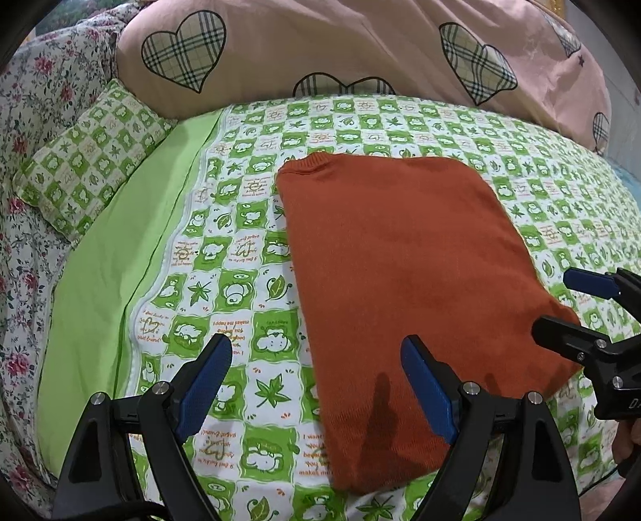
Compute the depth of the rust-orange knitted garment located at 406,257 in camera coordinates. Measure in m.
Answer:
The camera is separated from the rust-orange knitted garment located at 406,257 by 0.184 meters.
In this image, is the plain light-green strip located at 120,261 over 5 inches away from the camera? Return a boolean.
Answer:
True
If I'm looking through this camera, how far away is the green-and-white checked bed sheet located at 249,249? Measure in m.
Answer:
The distance from the camera to the green-and-white checked bed sheet located at 249,249 is 0.248 meters.
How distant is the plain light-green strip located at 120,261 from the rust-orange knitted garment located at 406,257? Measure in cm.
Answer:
Taking depth into account, the rust-orange knitted garment located at 406,257 and the plain light-green strip located at 120,261 are 33.5 centimeters apart.
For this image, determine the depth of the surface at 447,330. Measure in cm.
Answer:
The camera is separated from the surface at 447,330 by 14.8 centimeters.
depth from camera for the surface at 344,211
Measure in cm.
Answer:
From the lens, the surface at 344,211 is about 22.0 centimeters away.
